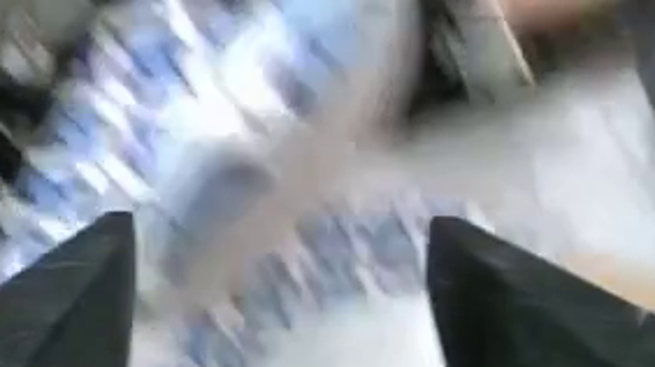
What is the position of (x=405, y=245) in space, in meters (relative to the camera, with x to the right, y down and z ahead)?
(0.033, 0.027, 0.350)

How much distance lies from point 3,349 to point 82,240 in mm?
30

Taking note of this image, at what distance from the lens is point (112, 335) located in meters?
0.090

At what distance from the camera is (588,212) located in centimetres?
58.8

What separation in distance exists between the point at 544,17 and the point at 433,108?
0.125m

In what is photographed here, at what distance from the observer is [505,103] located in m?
0.681

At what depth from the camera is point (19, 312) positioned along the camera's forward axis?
2.80 inches

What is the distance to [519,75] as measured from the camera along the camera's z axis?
647mm

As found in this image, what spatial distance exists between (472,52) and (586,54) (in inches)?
3.73

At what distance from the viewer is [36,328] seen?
0.068 meters

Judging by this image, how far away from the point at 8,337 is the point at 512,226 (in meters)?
0.560

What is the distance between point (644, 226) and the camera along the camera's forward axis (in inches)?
22.19

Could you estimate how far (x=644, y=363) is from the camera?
0.069 m

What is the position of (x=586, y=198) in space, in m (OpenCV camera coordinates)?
(0.188, 0.009, 0.596)

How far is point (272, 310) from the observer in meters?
0.354

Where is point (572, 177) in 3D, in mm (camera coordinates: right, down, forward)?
(184, -7, 612)
